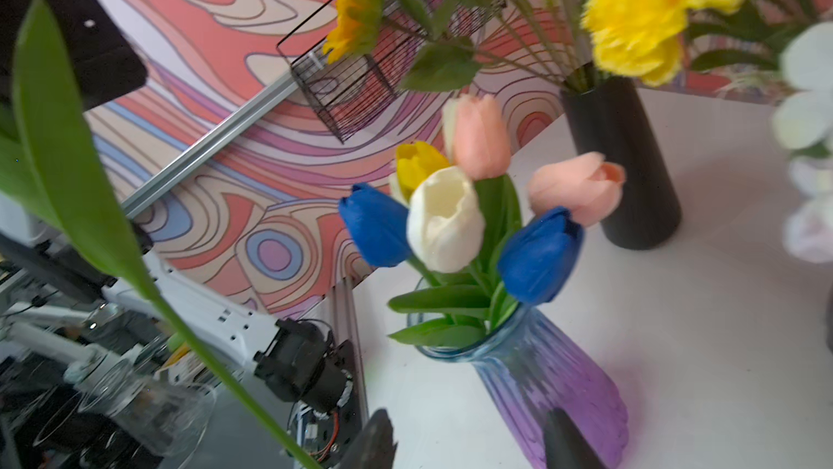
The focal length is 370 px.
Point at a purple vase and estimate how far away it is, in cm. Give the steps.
Position in the image: (550, 369)
Edges: (504, 420), (578, 347)
Size in pixels = √((578 − 504)² + (420 − 347)²) = 104 px
Physical size ≈ 8.3 cm
Depth = focal length × physical size / size in pixels = 370 × 8.3 / 104 = 29.5 cm
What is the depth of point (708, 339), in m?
0.360
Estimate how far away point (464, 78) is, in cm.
33.5
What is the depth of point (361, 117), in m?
0.727
